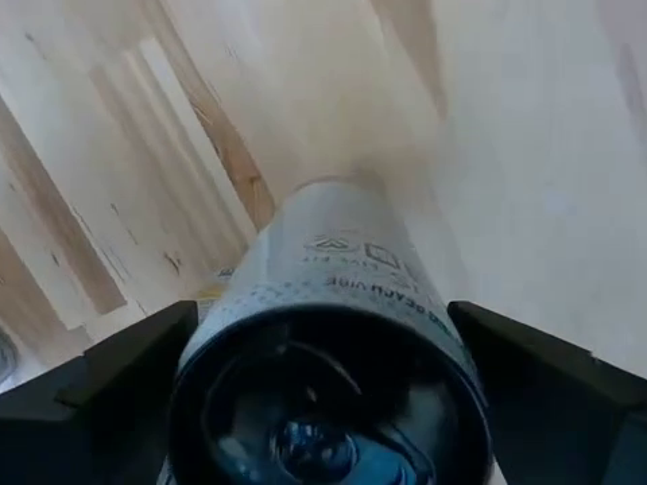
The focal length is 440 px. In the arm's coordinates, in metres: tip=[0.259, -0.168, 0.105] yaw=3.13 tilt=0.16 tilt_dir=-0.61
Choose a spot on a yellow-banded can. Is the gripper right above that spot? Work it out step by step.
Yellow-banded can: pixel (326, 392)
Spot straight below the gripper: (328, 322)
Gap right in the picture ≈ 0.002 m
Gap up in the picture ≈ 0.005 m, ignoring height (the point only appears below the landing spot because of the viewpoint)
Picture right, in the arm's axes = (cos(yaw), sin(yaw)) = (cos(3.13), sin(3.13)) = (-1.000, 0.012)
Picture up, in the arm's axes = (-sin(yaw), cos(yaw)) = (-0.012, -1.000)
Move = gap right * picture right + gap up * picture up = 0.002 * (-1.000, 0.012) + 0.005 * (-0.012, -1.000) = (-0.002, -0.005) m
Goal = tip + move = (0.259, -0.168) + (-0.002, -0.005) = (0.257, -0.173) m
Length of the move = sqrt((-0.002)^2 + (-0.005)^2) = 0.005 m
Lined up (within 0.02 m)? 0.005 < 0.02, so yes
